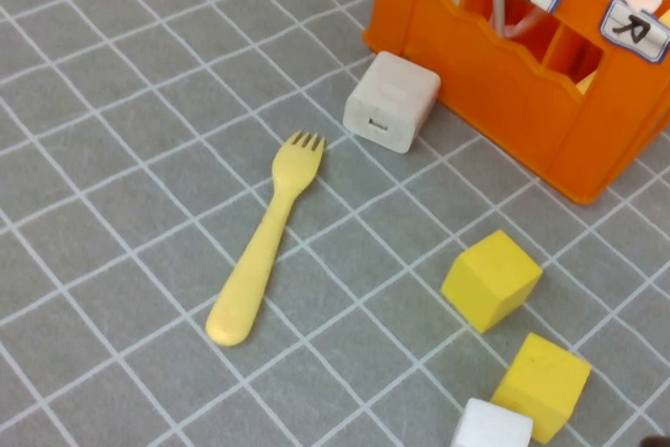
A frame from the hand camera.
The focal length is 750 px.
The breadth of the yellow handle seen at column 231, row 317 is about 2 cm.
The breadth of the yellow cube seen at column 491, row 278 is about 5 cm.
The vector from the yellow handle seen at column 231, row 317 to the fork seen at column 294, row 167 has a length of 11 cm.
